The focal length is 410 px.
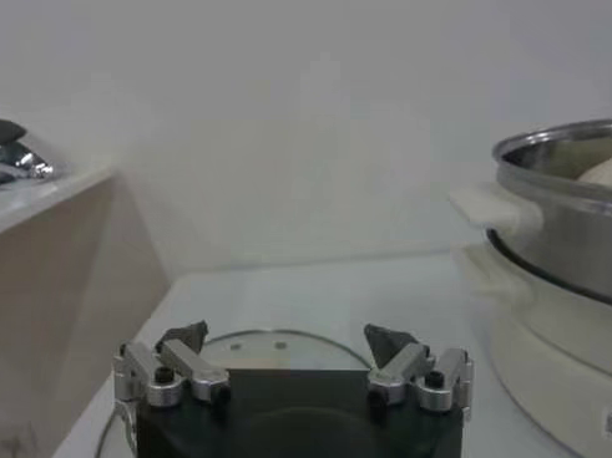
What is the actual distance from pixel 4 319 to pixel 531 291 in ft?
2.988

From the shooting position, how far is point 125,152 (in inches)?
25.23

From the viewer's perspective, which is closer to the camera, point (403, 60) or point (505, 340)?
point (505, 340)

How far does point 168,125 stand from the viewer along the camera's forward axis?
0.623 meters

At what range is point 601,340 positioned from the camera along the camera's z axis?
0.280 metres

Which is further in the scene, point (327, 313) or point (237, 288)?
point (237, 288)

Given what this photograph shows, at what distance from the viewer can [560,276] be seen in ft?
0.953

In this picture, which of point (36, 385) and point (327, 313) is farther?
point (36, 385)

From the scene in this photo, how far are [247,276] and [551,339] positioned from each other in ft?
1.473

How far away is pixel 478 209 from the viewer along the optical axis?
312 mm

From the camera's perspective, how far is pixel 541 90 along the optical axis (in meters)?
0.581

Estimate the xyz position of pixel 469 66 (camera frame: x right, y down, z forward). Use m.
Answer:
(0.220, -0.221, 0.575)

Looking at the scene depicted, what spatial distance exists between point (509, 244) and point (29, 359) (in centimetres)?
91.7

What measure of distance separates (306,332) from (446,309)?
182 millimetres

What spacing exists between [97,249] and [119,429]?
1.348 ft

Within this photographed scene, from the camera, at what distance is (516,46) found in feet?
1.842

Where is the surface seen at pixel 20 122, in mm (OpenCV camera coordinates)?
(-465, -174, 627)

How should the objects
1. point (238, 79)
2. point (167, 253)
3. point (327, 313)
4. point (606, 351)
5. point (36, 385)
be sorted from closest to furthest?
point (606, 351), point (327, 313), point (238, 79), point (167, 253), point (36, 385)

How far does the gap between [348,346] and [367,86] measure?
359mm

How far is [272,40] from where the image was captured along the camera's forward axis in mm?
575

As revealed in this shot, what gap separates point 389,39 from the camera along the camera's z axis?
56.7cm

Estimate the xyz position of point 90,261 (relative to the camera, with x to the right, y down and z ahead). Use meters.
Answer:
(-0.394, 0.060, 0.716)

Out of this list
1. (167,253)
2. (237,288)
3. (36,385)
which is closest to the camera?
(237,288)
